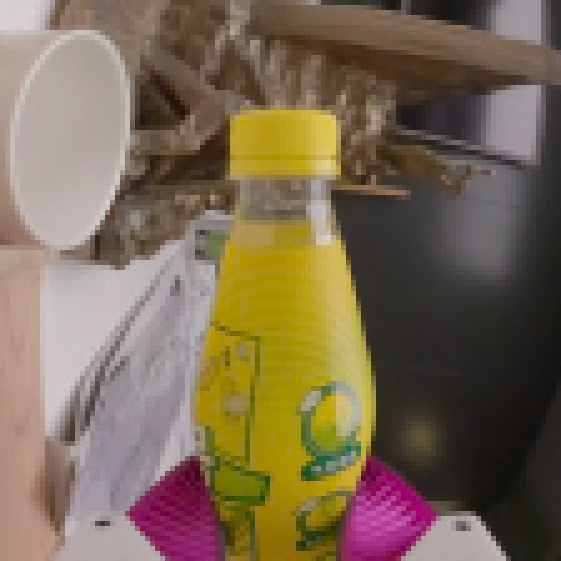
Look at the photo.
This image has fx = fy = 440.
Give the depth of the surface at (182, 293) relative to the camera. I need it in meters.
around 0.616m
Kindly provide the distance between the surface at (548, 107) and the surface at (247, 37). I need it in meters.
around 2.543m
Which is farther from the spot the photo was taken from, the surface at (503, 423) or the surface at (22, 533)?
the surface at (503, 423)
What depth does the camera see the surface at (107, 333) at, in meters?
around 0.415m
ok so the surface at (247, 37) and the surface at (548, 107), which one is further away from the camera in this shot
the surface at (548, 107)
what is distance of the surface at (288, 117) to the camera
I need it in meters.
around 0.103m
